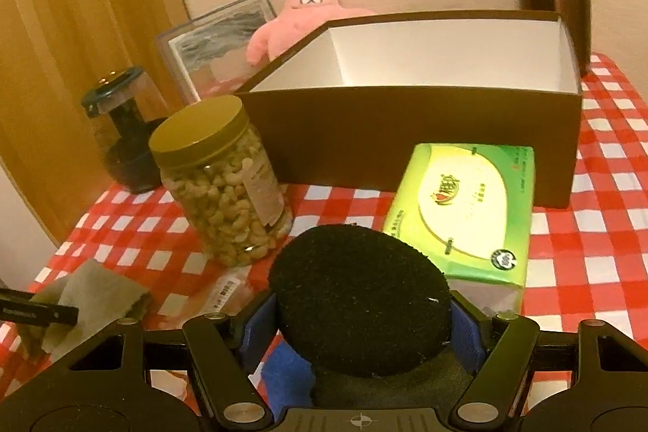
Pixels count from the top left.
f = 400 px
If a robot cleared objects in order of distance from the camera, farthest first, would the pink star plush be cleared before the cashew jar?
yes
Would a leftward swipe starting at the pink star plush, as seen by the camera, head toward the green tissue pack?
no
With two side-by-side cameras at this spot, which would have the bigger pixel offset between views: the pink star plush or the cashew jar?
the cashew jar
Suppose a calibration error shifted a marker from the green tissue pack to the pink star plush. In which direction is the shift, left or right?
left
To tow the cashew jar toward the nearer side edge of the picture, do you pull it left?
yes
